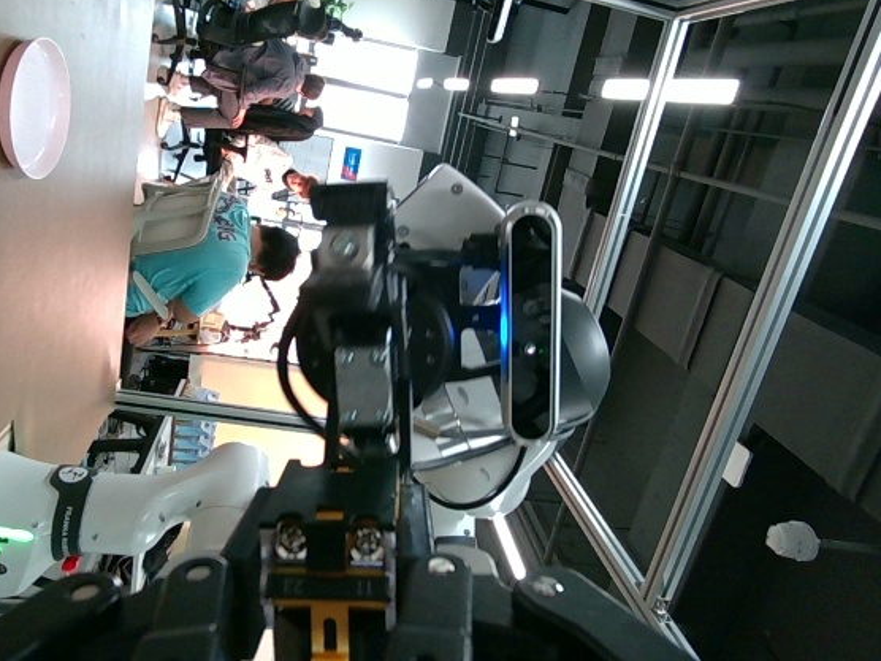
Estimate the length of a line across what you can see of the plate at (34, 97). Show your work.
Real size ≈ 17.5 cm
Edges: (34, 40), (34, 178)
Apparent size = 178 - 40 = 138 px
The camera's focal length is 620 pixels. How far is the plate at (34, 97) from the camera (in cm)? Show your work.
Distance = focal length · real size / apparent size = 620 · 17.5 / 138 = 78.6 cm
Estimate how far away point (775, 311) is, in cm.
94.1
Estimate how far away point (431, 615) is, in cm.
9.6
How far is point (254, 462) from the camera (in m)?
0.925
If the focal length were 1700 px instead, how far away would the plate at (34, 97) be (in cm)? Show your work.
Distance = focal length · real size / apparent size = 1700 · 17.5 / 138 = 215.6 cm
